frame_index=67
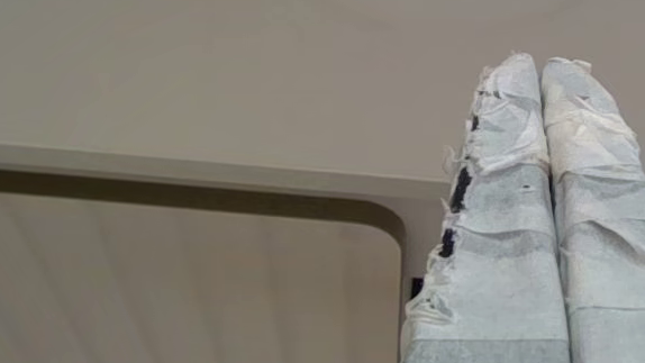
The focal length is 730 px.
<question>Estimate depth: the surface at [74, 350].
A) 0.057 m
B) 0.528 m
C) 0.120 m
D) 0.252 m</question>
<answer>B</answer>
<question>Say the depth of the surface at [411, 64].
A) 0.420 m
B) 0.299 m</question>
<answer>A</answer>
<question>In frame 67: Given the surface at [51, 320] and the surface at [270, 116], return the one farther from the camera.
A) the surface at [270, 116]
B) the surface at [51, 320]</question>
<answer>B</answer>
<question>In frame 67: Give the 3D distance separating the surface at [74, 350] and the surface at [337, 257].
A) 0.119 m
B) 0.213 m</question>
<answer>B</answer>
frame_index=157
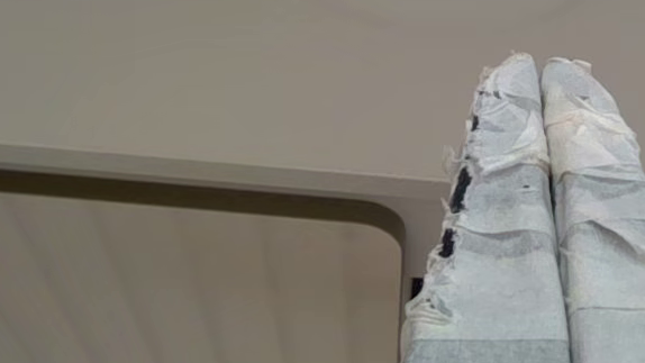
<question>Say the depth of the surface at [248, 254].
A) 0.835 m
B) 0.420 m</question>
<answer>B</answer>
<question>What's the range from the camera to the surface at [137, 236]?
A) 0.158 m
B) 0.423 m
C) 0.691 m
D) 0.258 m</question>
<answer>B</answer>
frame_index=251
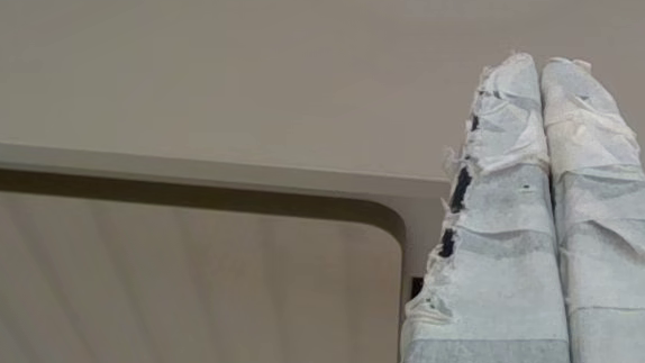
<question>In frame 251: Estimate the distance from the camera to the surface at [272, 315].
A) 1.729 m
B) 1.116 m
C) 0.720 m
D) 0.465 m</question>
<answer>D</answer>
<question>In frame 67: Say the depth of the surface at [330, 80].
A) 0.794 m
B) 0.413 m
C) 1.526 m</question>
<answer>B</answer>
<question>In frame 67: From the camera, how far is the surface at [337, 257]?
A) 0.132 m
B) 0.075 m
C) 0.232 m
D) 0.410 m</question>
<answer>D</answer>
